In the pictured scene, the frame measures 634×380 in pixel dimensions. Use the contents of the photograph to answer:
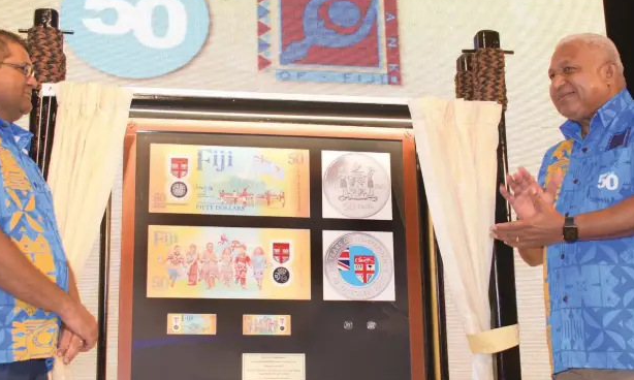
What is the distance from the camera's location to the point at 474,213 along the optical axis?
10.6 feet

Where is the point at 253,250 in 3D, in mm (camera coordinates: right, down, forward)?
(-263, 250, 3266)

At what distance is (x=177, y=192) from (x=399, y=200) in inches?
37.3

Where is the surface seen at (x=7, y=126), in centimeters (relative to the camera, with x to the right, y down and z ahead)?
(-83, -17, 209)

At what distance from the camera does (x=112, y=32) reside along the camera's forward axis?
366 cm

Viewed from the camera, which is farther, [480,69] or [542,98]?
[542,98]

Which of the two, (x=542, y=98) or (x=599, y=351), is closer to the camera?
(x=599, y=351)

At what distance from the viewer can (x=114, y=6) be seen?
3.69 metres

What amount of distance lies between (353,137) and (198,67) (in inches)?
33.6

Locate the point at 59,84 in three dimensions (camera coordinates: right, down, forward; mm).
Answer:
(-980, -403, 2983)

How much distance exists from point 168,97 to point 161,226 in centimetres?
53

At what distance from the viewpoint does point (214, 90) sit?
11.1 ft

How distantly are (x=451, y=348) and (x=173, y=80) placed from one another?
180cm

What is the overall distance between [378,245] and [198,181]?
2.64 ft

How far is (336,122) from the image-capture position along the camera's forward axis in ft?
10.6

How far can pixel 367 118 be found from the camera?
10.5 ft

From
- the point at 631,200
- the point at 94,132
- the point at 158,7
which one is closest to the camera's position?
the point at 631,200

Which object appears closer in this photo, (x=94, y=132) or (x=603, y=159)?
(x=603, y=159)

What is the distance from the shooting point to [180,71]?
3693 millimetres

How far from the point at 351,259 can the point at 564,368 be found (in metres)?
1.25

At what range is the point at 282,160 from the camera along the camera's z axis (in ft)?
11.0

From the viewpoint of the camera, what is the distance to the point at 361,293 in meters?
3.31

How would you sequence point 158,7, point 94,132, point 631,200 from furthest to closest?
point 158,7 > point 94,132 > point 631,200
